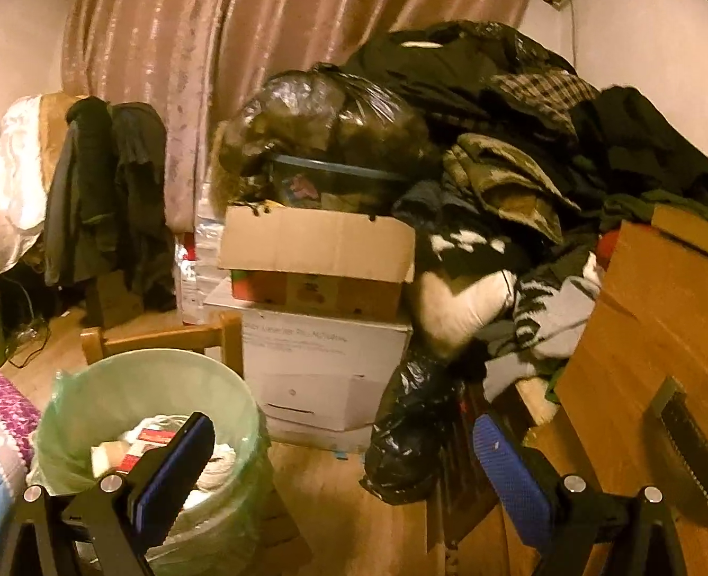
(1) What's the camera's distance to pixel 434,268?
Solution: 27.8 in.
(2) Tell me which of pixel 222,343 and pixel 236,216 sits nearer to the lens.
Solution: Pixel 222,343.
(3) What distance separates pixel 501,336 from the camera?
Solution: 21.0 in.
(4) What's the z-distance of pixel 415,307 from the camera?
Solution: 29.9 in.
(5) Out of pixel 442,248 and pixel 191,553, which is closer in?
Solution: Pixel 191,553.
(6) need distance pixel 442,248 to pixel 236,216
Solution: 16.3 in.
